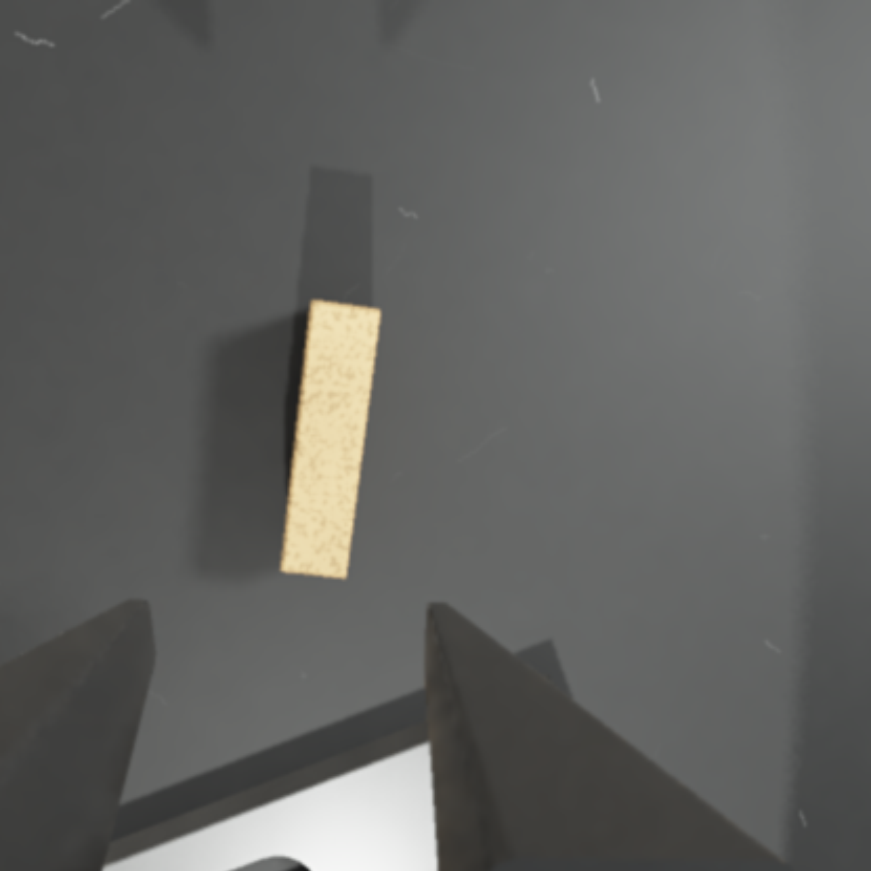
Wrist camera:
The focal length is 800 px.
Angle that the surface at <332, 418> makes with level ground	0 deg
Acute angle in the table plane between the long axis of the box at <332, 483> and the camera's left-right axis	82 deg
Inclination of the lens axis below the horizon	80 deg
